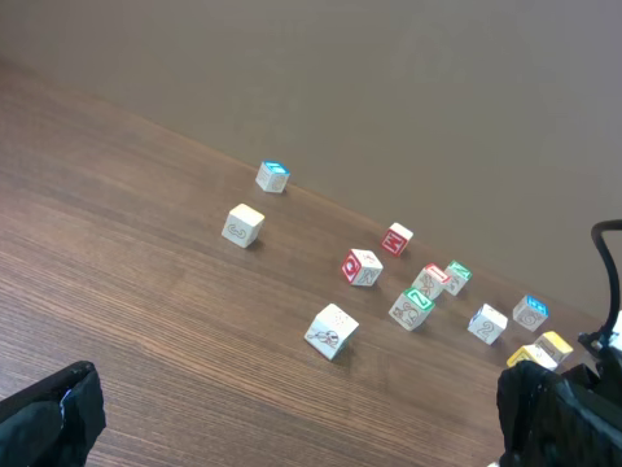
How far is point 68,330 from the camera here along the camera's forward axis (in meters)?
0.272

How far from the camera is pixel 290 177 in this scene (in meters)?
0.620

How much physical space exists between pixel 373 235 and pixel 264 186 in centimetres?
16.7

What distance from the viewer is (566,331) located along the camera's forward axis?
0.603m

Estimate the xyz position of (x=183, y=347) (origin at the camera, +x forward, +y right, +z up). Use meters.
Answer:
(0.301, -0.092, -0.081)

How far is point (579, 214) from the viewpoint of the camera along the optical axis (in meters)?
0.601

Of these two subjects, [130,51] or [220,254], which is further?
[130,51]

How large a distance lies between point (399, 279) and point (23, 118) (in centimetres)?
47.0

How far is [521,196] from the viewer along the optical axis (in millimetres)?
597

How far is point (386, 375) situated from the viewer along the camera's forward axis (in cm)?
36.7

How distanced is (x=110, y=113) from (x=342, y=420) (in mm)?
493

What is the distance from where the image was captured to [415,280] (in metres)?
0.535

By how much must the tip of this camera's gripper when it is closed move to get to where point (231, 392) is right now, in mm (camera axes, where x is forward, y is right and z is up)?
(191, -53, -74)

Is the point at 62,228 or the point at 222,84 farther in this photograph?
the point at 222,84

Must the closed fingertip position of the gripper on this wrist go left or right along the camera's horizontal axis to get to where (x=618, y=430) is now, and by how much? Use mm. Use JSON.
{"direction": "right", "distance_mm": 49}

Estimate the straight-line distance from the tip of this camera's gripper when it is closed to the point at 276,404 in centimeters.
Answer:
21.7

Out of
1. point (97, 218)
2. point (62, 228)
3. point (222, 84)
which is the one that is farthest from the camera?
point (222, 84)

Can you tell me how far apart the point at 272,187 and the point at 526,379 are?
1.620ft

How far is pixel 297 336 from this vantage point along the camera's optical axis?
36.0 centimetres

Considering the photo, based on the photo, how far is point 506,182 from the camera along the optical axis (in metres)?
0.590

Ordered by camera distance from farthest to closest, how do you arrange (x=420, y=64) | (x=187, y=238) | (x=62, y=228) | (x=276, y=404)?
1. (x=420, y=64)
2. (x=187, y=238)
3. (x=62, y=228)
4. (x=276, y=404)

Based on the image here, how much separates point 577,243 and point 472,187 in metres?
0.185

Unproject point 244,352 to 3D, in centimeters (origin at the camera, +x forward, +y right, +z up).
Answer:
(32.0, -5.1, -9.0)

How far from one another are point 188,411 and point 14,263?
6.56 inches

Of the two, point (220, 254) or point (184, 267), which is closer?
point (184, 267)

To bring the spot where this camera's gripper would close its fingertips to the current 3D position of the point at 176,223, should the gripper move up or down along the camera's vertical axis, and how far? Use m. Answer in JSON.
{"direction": "up", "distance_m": 0.044}

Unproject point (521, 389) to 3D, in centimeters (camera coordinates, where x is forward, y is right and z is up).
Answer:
(9.2, 4.7, -3.5)
